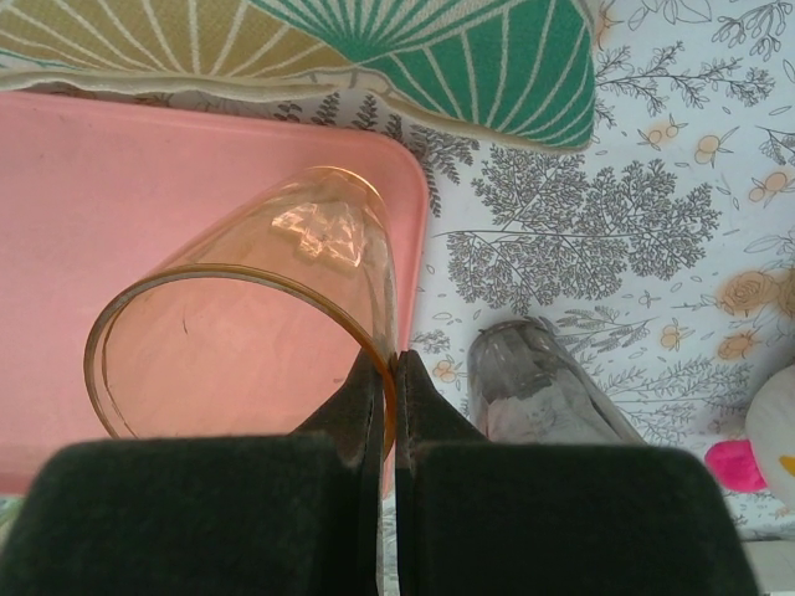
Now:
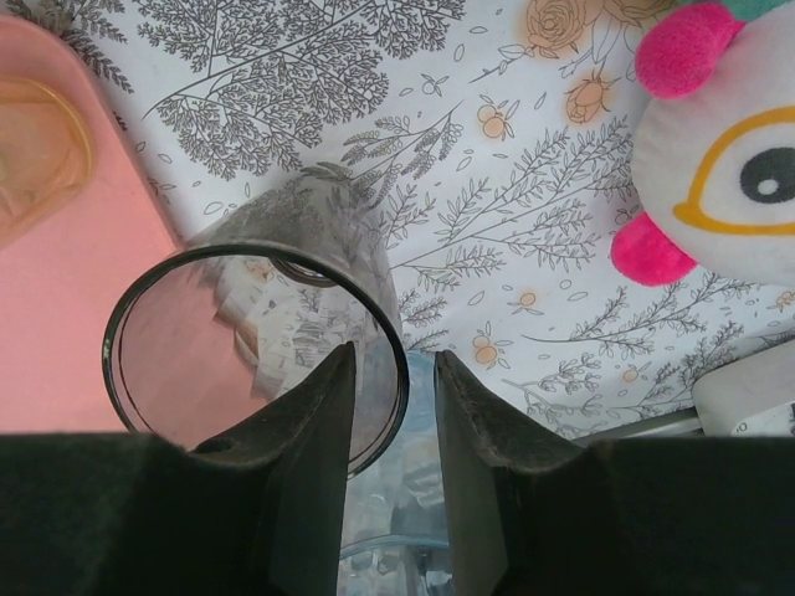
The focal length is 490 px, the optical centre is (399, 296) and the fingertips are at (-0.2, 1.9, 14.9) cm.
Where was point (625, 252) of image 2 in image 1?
[719, 459]
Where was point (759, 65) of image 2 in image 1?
out of view
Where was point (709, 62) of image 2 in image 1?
out of view
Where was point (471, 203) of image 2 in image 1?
[625, 381]
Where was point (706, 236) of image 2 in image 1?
[791, 482]
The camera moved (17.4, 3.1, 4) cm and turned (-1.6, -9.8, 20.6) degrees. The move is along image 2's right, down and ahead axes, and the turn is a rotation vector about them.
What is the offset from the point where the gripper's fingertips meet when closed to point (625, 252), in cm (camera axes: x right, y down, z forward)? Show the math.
In image 1: (719, 459)
Lens distortion: small
Corrected for the turn = (719, 459) rotated by (1.6, 9.8, -20.6) degrees = (894, 311)
Disparity in x = 894 - 625 = 269 px
Pixels from centre = 894 - 399 = 495 px
Depth = (focal length * move right - pixels from centre * move ahead) / disparity = (490 * 17.4 - 495 * 4) / 269 = (8526 - 1980) / 269 = 6546 / 269 = 24.3 cm
Right of the camera = (x - centre x) * depth / focal length = (625 - 399) * 24.3 / 490 = 11.2 cm
Down from the camera = (y - centre y) * depth / focal length = (252 - 296) * 24.3 / 490 = -2.2 cm
Offset = (right, down, depth) - fingertips = (11.2, -2.2, 24.3) - (-0.2, 1.9, 14.9) = (11.4, -4.1, 9.4) cm
Between the fingers? no
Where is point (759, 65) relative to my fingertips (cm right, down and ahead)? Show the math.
In image 1: out of view, so can't triangulate
Depth ~ 16.8 cm
Right of the camera ~ 12.5 cm
Down from the camera ~ -8.0 cm
Offset = (right, down, depth) - fingertips = (12.5, -8.0, 16.8) - (-0.2, 1.9, 14.9) = (12.7, -9.9, 1.9) cm
Between the fingers? no
